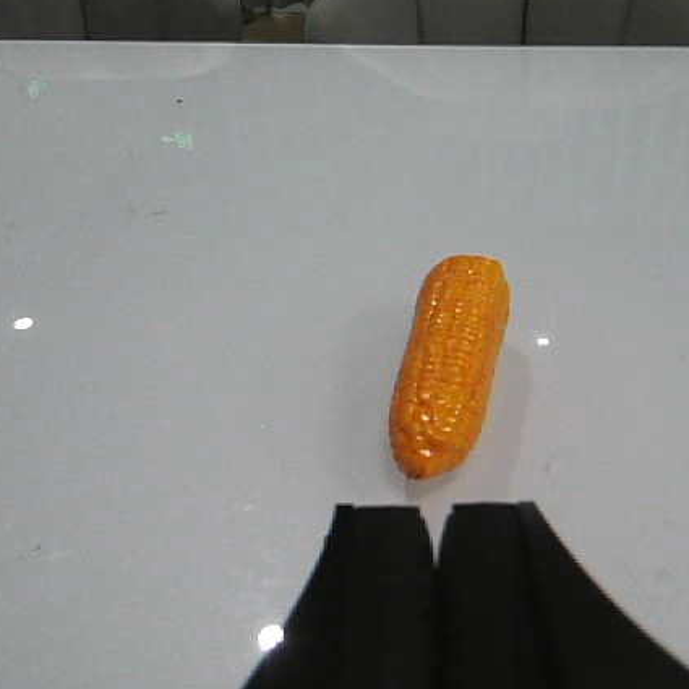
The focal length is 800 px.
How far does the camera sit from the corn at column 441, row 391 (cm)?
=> 31.8 centimeters, roughly.
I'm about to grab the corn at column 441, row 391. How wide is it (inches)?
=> It's about 1.5 inches across.
